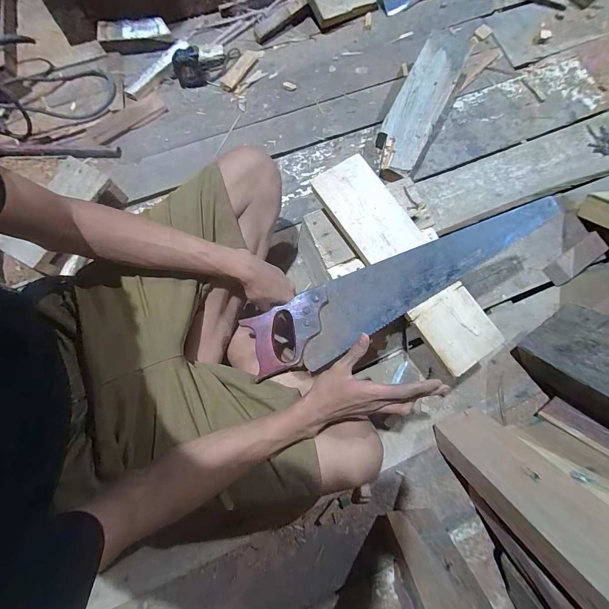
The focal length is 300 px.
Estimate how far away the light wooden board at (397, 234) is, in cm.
49.2
